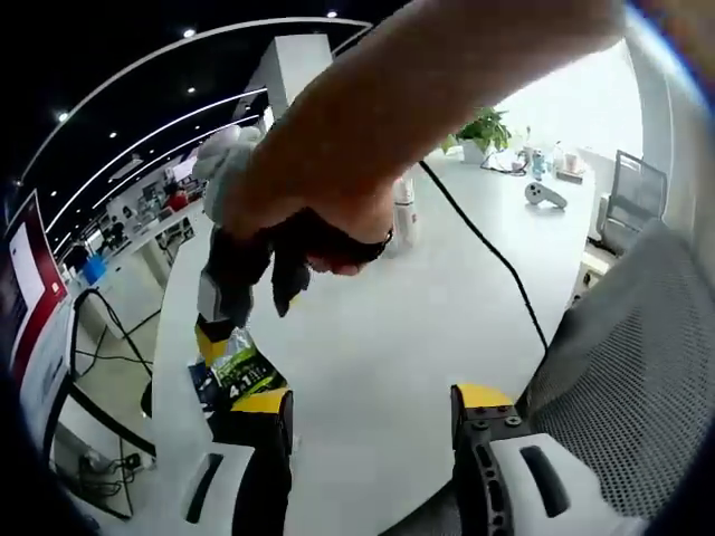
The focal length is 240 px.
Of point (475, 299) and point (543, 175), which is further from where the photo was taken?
point (543, 175)

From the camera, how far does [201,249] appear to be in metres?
0.633

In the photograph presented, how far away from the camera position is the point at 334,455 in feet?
0.529

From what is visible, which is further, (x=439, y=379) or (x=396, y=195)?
(x=396, y=195)

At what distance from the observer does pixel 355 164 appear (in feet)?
0.302

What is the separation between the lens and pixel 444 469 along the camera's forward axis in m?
0.136

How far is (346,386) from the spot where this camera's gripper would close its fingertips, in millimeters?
109

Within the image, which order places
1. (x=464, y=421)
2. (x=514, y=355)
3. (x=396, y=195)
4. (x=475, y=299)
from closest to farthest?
(x=464, y=421) → (x=514, y=355) → (x=475, y=299) → (x=396, y=195)

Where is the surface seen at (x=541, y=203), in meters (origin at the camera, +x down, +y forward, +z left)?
(-0.218, 0.504, -0.483)

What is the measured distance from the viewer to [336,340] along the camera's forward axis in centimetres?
26.8

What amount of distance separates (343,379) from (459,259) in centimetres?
25.3

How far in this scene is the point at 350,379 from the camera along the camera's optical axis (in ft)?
0.733

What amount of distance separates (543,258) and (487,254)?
0.105 m

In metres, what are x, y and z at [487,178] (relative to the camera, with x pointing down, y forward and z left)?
(-0.381, 0.729, -0.439)

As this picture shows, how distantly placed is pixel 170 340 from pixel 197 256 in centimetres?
39.1

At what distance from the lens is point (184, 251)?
0.672 meters

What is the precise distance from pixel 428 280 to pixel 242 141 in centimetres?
28.1

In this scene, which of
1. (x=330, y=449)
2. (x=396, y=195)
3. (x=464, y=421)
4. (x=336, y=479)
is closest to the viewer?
(x=464, y=421)

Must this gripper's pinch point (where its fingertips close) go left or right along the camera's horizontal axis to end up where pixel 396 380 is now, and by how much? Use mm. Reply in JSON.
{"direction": "right", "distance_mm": 30}

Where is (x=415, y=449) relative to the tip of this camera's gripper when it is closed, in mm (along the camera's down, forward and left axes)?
(88, 32, -41)

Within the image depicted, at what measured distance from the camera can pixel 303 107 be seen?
0.260 feet

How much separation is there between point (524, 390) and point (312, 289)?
0.310m

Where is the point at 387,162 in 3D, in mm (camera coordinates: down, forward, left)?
(-51, 91, -8)

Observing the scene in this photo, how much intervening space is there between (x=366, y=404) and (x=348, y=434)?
3.5 centimetres

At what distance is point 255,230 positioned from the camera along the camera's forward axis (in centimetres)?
13.0

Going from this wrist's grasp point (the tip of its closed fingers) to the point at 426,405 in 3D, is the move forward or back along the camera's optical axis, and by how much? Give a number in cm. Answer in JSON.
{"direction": "forward", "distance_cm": 6.3}

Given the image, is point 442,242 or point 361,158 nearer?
point 361,158
